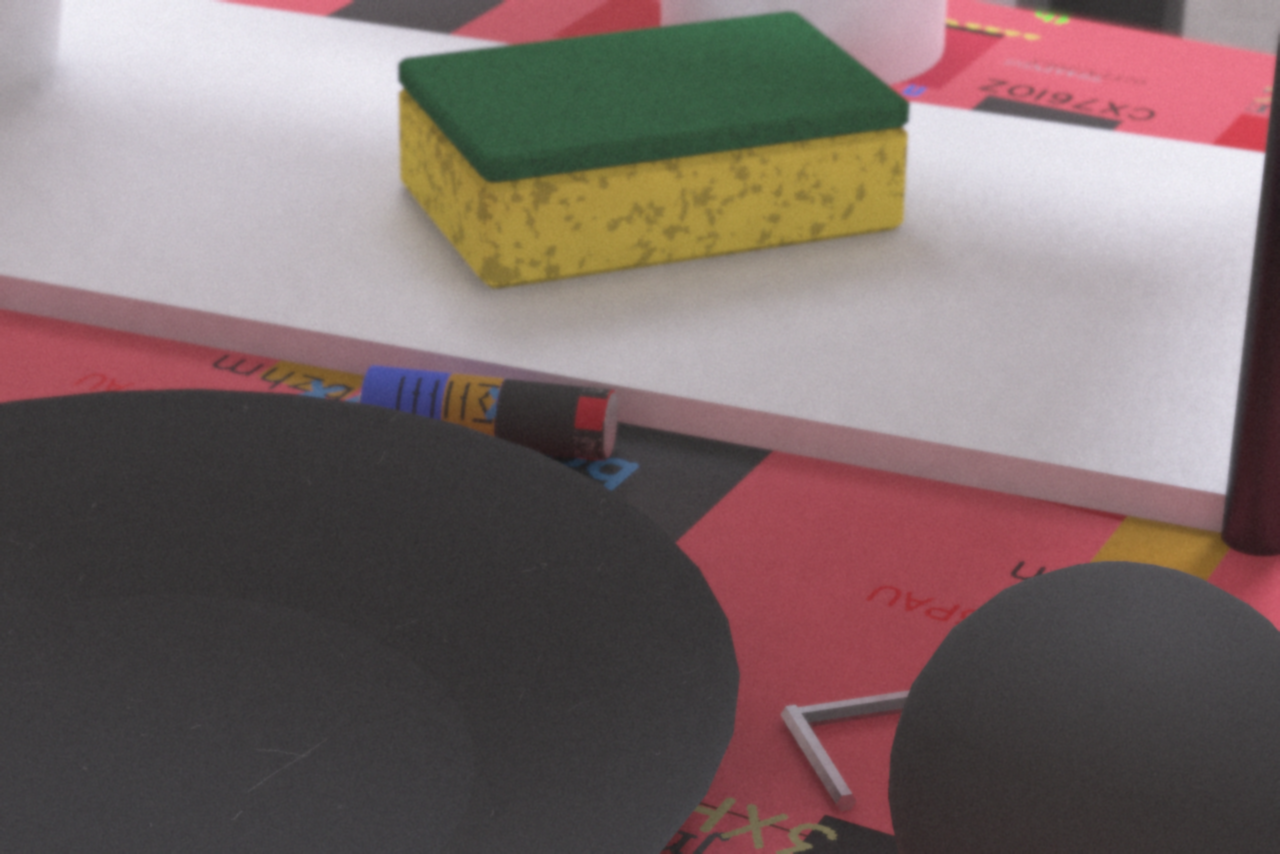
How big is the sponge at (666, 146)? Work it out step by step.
Actual span ≈ 11.8 cm
Endpoints: (400, 179), (909, 117)
Apparent span = √((909 - 400)² + (179 - 117)²) = 513 px
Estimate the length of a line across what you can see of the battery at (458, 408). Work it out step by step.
Actual span ≈ 5.2 cm
Endpoints: (359, 398), (616, 425)
Apparent span = √((616 - 359)² + (425 - 398)²) = 258 px
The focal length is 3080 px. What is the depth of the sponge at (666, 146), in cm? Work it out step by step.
Distance = focal length · actual span / apparent span = 3080 · 11.8 / 513 = 70.8 cm
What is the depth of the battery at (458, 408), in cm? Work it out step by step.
Distance = focal length · actual span / apparent span = 3080 · 5.2 / 258 = 62.1 cm
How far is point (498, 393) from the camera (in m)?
0.61
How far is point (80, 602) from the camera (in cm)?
55.4
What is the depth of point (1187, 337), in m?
0.65
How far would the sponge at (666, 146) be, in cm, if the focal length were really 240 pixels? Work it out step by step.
Distance = focal length · actual span / apparent span = 240 · 11.8 / 513 = 5.5 cm
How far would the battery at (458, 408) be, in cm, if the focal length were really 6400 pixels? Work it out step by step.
Distance = focal length · actual span / apparent span = 6400 · 5.2 / 258 = 129.0 cm
